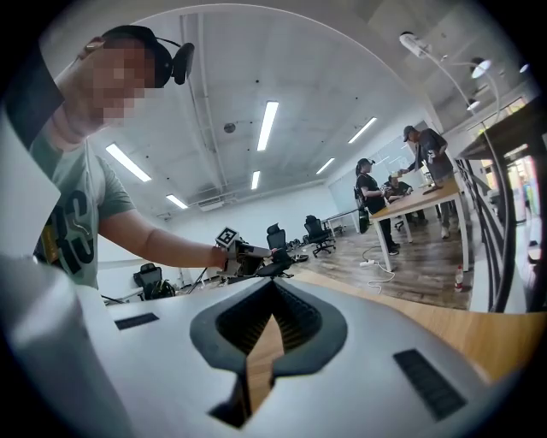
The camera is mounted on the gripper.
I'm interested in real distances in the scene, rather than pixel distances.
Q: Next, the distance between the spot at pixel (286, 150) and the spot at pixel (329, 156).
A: It comes to 2.63 meters.
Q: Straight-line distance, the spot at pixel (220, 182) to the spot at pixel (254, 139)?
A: Close to 2.06 meters.
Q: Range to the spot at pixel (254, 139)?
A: Roughly 3.33 meters.
